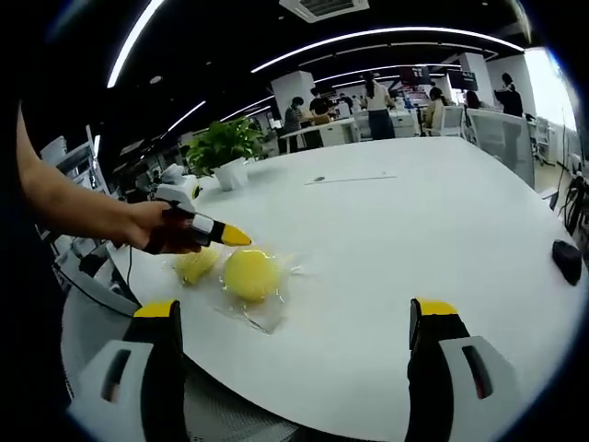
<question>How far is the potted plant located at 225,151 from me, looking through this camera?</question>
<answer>77.5 centimetres</answer>
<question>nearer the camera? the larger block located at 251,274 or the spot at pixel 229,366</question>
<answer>The spot at pixel 229,366</answer>
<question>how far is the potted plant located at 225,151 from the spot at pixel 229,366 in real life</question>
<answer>79.7 centimetres</answer>
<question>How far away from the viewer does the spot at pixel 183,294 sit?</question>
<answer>31.4 centimetres</answer>
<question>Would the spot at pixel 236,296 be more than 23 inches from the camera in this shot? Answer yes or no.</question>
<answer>No</answer>
